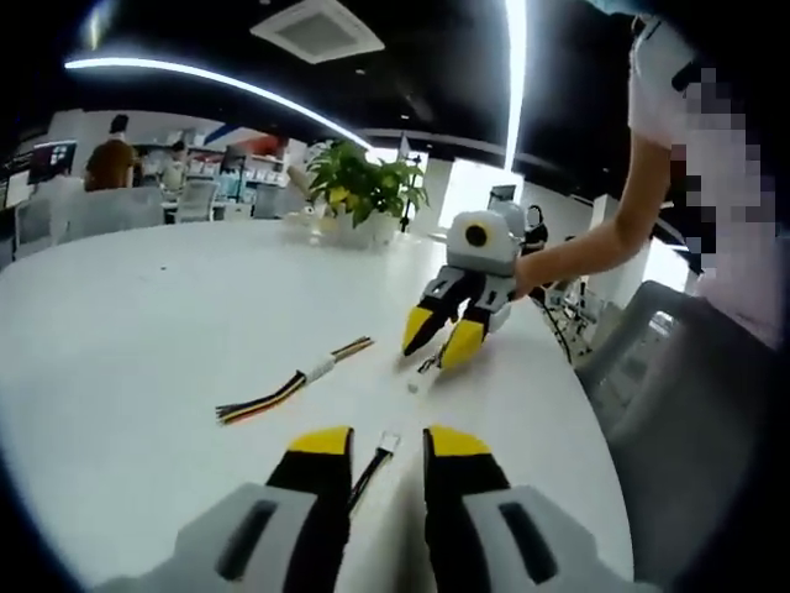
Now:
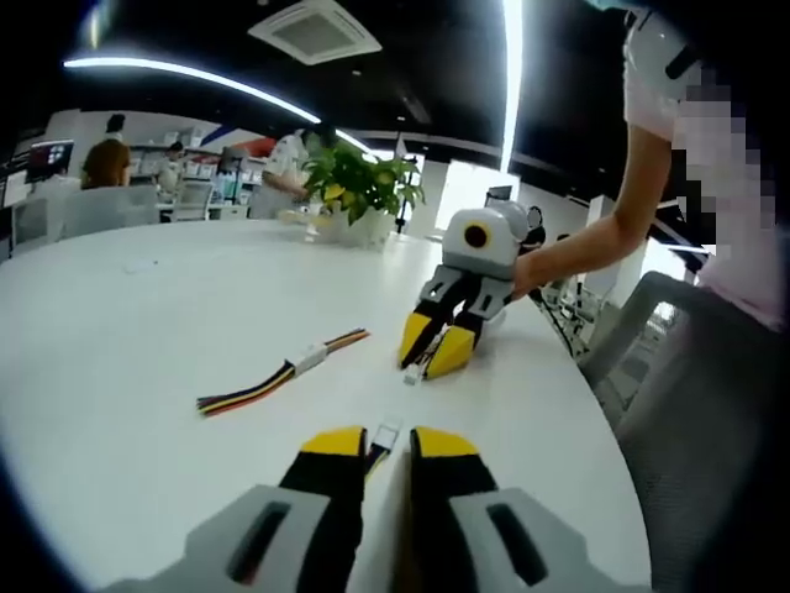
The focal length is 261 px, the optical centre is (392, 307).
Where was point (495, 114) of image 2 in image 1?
[499, 112]
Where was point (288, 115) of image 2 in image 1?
[291, 113]
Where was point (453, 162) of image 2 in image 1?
[457, 160]
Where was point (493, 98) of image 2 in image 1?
[496, 97]
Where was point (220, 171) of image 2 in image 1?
[223, 169]
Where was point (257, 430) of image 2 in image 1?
[273, 436]
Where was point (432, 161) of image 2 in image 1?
[436, 159]
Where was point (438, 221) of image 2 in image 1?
[442, 219]
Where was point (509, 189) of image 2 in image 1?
[513, 188]
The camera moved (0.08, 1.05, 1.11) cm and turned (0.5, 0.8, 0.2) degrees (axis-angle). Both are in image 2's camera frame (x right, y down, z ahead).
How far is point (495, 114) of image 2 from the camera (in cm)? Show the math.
In image 1: (499, 112)
Lens distortion: too large to triangulate
Depth ≈ 294.6 cm
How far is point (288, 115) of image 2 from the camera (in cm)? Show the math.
In image 1: (291, 113)
Lens distortion: too large to triangulate
Depth ≈ 402.2 cm
